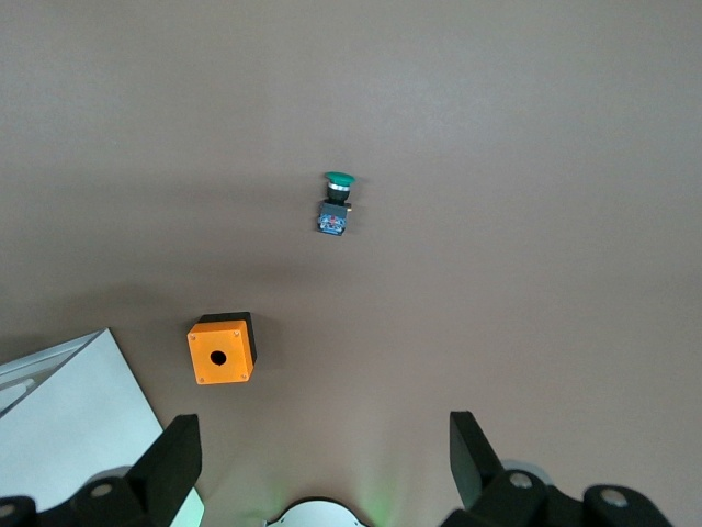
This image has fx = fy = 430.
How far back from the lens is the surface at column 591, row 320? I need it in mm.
Around 630 mm.
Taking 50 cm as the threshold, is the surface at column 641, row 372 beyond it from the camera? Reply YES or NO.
YES
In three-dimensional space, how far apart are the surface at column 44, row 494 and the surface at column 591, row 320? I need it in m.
approx 0.716 m
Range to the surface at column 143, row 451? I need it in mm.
About 602 mm.
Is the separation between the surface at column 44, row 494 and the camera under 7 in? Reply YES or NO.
NO
